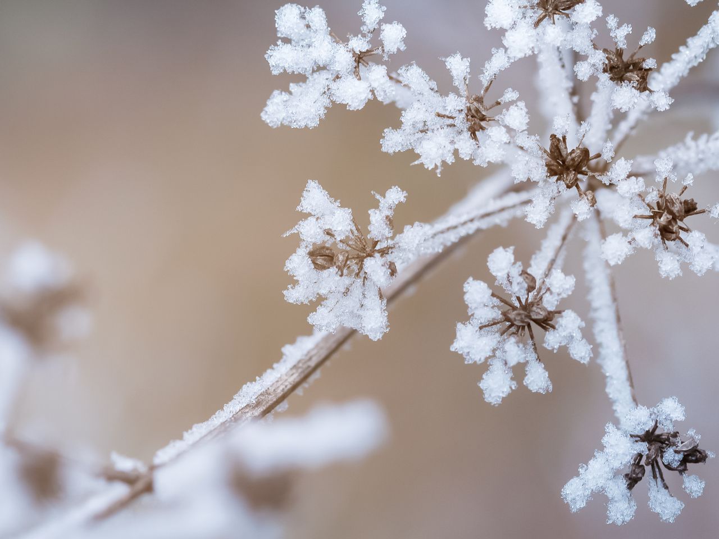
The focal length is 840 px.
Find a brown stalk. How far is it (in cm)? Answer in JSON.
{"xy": [616, 310], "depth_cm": 8.7}
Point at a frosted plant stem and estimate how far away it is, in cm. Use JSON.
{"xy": [606, 323], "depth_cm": 8.8}
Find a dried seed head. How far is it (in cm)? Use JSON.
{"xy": [659, 453], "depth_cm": 7.9}
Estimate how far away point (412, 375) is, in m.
0.11
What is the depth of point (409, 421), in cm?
11.2
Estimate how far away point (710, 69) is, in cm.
10.8
